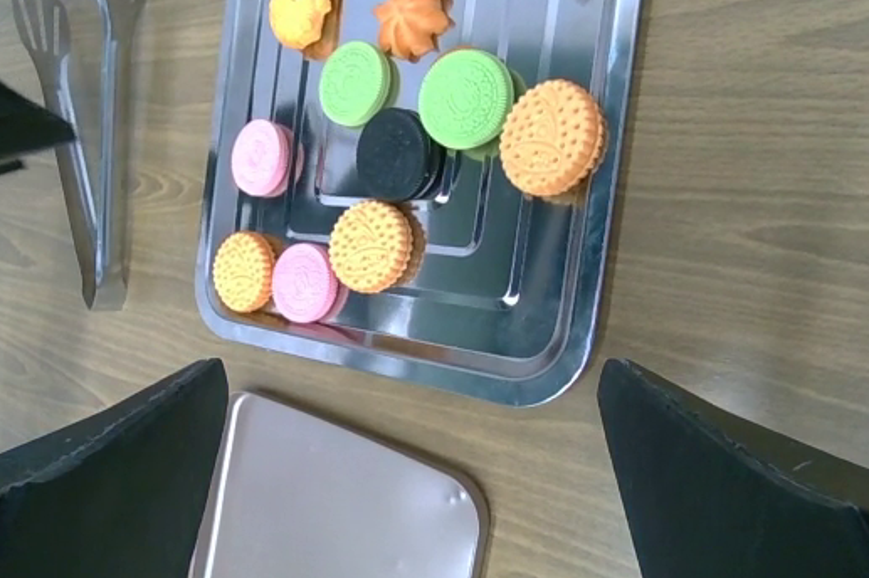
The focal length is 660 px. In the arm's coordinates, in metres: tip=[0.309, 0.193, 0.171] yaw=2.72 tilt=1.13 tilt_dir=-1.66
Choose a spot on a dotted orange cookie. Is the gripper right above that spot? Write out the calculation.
Dotted orange cookie: at (372, 241)
Going straight down, the gripper lands at: (619, 400)
Gap right in the image: about -0.115 m
Gap up in the image: about 0.081 m
Image right, in the arm's axes = (cos(yaw), sin(yaw)) = (cos(2.72), sin(2.72)) = (-0.912, 0.409)
Image up, in the arm's axes = (-sin(yaw), cos(yaw)) = (-0.409, -0.912)
Move = gap right * image right + gap up * image up = -0.115 * (-0.912, 0.409) + 0.081 * (-0.409, -0.912) = (0.072, -0.121) m
New position = tip + move = (0.309, 0.193) + (0.072, -0.121) = (0.381, 0.072) m
Length of the move = sqrt(0.072^2 + (-0.121)^2) = 0.141 m
Lined up (within 0.02 m)? 0.141 >= 0.02, so no
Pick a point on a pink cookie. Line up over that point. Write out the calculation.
Pink cookie: at (308, 293)
Going straight down, the gripper lands at: (619, 400)
Gap right in the image: about -0.164 m
Gap up in the image: about 0.060 m
Image right, in the arm's axes = (cos(yaw), sin(yaw)) = (cos(2.72), sin(2.72)) = (-0.912, 0.409)
Image up, in the arm's axes = (-sin(yaw), cos(yaw)) = (-0.409, -0.912)
Move = gap right * image right + gap up * image up = -0.164 * (-0.912, 0.409) + 0.060 * (-0.409, -0.912) = (0.125, -0.122) m
New position = tip + move = (0.309, 0.193) + (0.125, -0.122) = (0.434, 0.071) m
Length of the move = sqrt(0.125^2 + (-0.122)^2) = 0.175 m
Lined up before moving (within 0.02 m)? 0.175 >= 0.02, so no
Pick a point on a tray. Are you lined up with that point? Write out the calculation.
Tray: at (495, 325)
Going straight down, the gripper lands at: (619, 400)
Gap right in the image: about -0.055 m
Gap up in the image: about 0.035 m
Image right, in the arm's axes = (cos(yaw), sin(yaw)) = (cos(2.72), sin(2.72)) = (-0.912, 0.409)
Image up, in the arm's axes = (-sin(yaw), cos(yaw)) = (-0.409, -0.912)
Move = gap right * image right + gap up * image up = -0.055 * (-0.912, 0.409) + 0.035 * (-0.409, -0.912) = (0.036, -0.054) m
New position = tip + move = (0.309, 0.193) + (0.036, -0.054) = (0.345, 0.139) m
Length of the move = sqrt(0.036^2 + (-0.054)^2) = 0.065 m
Lined up (within 0.02 m)? 0.065 >= 0.02, so no
